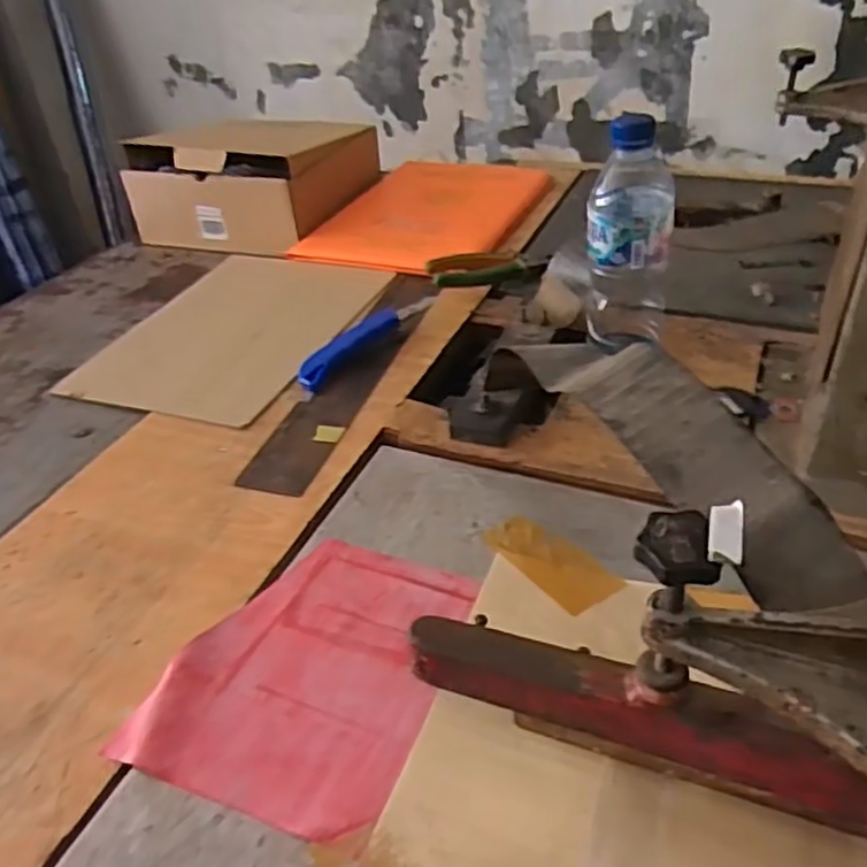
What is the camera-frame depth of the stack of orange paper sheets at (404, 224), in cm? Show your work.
Opposite edges: (289, 256), (550, 179)
Actual size parallel to the image plane ≈ 36.3 cm
Apparent size = sqrt((550 - 289)^2 + (256 - 179)^2) = 272 px
Focal length ≈ 770 px
Depth = focal length * actual size / apparent size = 770 * 36.3 / 272 = 102.8 cm
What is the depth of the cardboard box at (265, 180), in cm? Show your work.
Opposite edges: (119, 174), (380, 172)
Actual size parallel to the image plane ≈ 36.1 cm
Apparent size = sqrt((380 - 119)^2 + (174 - 172)^2) = 261 px
Depth = focal length * actual size / apparent size = 770 * 36.1 / 261 = 106.5 cm
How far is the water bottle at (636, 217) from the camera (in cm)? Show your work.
Opposite edges: (633, 111), (615, 349)
Actual size parallel to the image plane ≈ 19.9 cm
Apparent size = sqrt((633 - 615)^2 + (349 - 111)^2) = 239 px
Depth = focal length * actual size / apparent size = 770 * 19.9 / 239 = 64.1 cm
